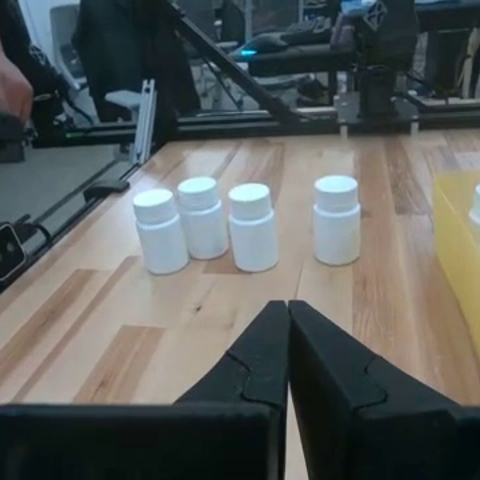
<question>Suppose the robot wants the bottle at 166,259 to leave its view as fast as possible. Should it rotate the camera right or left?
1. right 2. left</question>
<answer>1.</answer>
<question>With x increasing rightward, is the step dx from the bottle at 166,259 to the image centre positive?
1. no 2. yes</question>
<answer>2.</answer>
